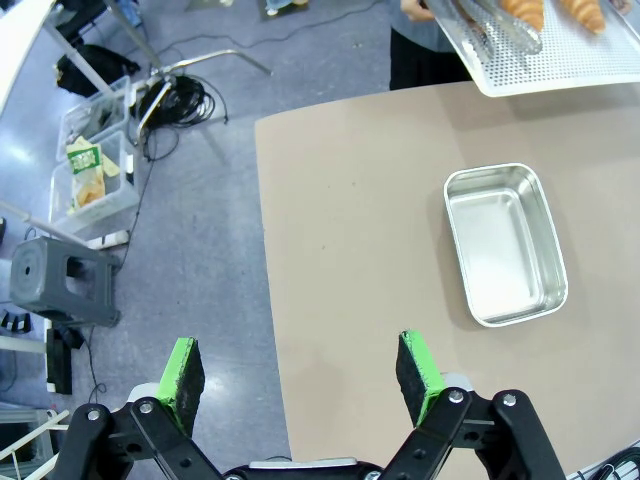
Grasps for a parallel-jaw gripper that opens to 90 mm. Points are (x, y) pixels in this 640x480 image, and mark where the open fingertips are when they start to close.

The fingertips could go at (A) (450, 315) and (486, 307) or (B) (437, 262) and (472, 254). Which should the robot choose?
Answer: B

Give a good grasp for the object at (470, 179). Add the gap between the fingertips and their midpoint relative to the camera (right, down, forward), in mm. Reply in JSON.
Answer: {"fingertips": [[489, 162], [497, 192]], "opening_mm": 43, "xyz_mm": [236, -92, 427]}

